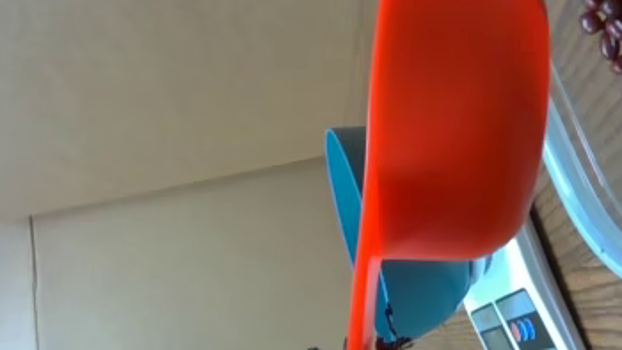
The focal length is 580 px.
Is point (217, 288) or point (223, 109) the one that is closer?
point (223, 109)

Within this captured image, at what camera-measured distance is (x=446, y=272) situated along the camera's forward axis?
1.197 feet

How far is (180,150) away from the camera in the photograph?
3.382 ft

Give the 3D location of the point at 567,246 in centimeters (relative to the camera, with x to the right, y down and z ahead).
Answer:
(14.7, 4.1, 31.6)

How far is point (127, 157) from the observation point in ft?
3.326

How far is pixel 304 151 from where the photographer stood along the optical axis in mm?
1172

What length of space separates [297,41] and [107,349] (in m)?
0.708

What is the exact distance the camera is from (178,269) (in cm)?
117.0

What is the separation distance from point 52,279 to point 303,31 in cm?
73.7

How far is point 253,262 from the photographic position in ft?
3.900

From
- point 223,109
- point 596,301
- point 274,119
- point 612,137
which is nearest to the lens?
point 612,137

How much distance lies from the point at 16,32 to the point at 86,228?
0.616m

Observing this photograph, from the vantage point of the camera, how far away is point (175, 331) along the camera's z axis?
113.5cm

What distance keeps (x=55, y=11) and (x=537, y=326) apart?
54.6 cm

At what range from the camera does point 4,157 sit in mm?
917

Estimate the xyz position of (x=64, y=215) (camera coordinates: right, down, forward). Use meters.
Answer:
(-0.479, 0.080, 1.188)

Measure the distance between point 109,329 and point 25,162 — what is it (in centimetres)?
36.3

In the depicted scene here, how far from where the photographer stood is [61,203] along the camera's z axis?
1151 mm

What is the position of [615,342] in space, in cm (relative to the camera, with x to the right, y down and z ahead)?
(16.2, 8.9, 29.0)

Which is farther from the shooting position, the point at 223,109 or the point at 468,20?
the point at 223,109

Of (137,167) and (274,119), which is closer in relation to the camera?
(274,119)

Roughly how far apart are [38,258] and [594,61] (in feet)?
3.722

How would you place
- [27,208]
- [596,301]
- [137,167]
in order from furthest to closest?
[27,208]
[137,167]
[596,301]
